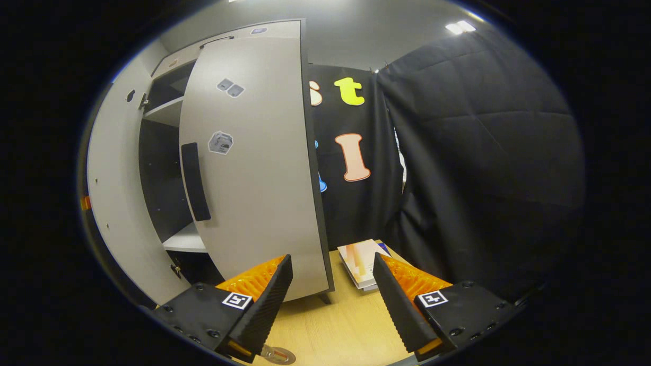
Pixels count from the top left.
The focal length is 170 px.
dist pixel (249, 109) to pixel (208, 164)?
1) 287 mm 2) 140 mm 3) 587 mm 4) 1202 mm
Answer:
2
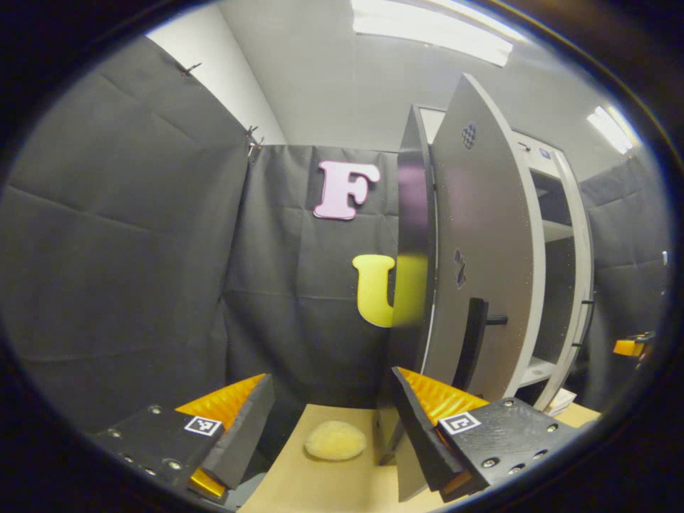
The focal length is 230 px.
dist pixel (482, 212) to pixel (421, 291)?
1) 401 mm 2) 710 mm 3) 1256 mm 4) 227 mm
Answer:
4
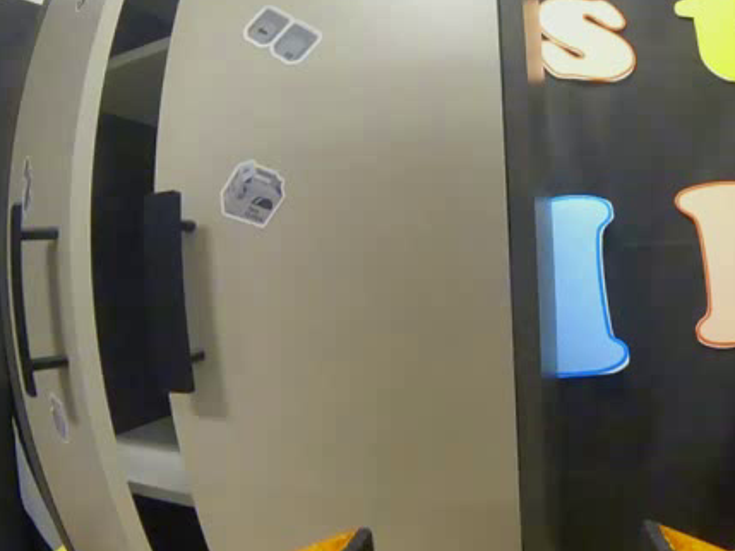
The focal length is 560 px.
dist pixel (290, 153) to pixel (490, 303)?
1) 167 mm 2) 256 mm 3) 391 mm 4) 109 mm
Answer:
1
